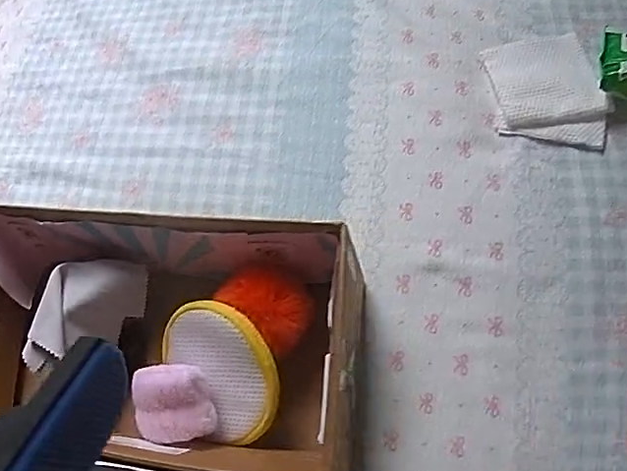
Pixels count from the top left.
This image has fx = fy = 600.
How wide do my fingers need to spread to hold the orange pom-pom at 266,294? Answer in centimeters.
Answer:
Roughly 4.4 cm.
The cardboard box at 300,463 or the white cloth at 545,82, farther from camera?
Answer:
The white cloth.
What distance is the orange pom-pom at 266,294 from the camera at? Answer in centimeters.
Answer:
Roughly 40.5 cm.
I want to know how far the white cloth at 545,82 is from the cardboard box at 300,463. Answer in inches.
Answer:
Roughly 14.9 in.
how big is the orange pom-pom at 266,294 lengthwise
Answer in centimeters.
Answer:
Roughly 6.4 cm.
